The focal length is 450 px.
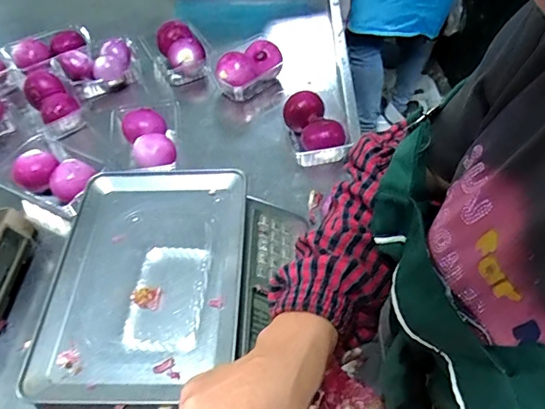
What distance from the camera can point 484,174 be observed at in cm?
27.3

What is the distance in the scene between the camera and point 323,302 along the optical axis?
0.337 meters

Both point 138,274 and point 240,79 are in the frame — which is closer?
point 138,274

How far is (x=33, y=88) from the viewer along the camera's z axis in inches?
35.66

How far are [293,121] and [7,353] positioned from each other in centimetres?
59.6

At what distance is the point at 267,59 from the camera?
0.964 m

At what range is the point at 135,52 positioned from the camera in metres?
1.011

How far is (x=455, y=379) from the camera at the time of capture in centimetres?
26.7

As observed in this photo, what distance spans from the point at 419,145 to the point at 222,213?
330mm

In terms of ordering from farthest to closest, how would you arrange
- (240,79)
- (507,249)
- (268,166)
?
(240,79)
(268,166)
(507,249)

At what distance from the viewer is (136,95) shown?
103.9 centimetres

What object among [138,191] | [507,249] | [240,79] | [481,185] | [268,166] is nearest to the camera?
[507,249]

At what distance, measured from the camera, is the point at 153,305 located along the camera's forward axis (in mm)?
541

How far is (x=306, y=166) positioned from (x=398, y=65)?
132.6 centimetres

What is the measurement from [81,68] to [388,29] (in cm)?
106.3

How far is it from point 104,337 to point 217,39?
860 millimetres

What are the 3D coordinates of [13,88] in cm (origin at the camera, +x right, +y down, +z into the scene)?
(-59.4, -26.6, 103.0)

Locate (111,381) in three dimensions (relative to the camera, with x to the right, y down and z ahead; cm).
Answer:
(-17.7, 19.4, 49.4)

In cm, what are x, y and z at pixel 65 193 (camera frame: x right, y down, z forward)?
(-34.9, -1.9, 76.1)

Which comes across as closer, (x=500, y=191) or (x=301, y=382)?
(x=500, y=191)

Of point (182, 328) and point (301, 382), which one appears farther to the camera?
point (182, 328)

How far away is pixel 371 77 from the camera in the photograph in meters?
1.729

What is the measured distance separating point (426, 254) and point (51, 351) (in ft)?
1.431
